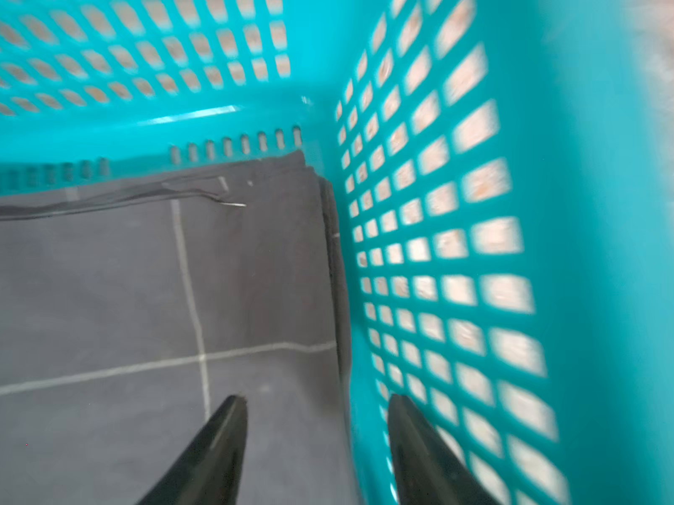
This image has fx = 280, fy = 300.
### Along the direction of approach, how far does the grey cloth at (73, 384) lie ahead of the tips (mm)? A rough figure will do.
19 mm

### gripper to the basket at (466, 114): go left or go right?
right

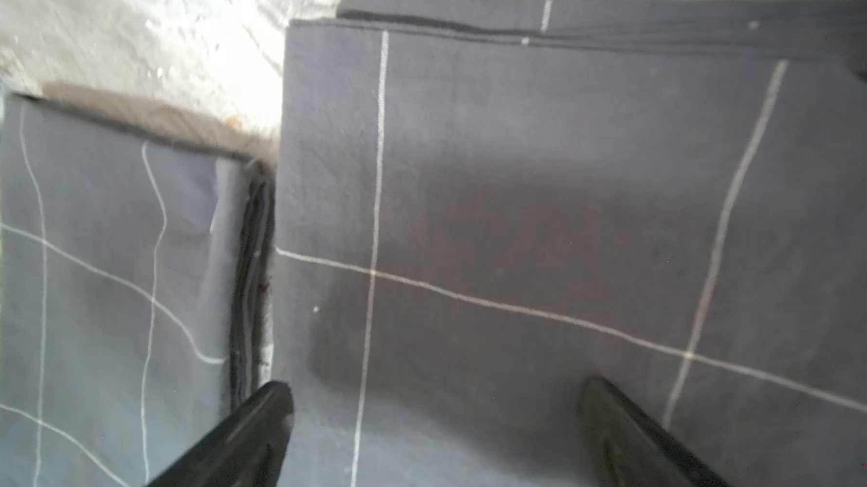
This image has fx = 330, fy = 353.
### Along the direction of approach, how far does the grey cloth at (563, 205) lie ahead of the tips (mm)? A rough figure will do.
17 mm

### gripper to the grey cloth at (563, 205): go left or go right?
right

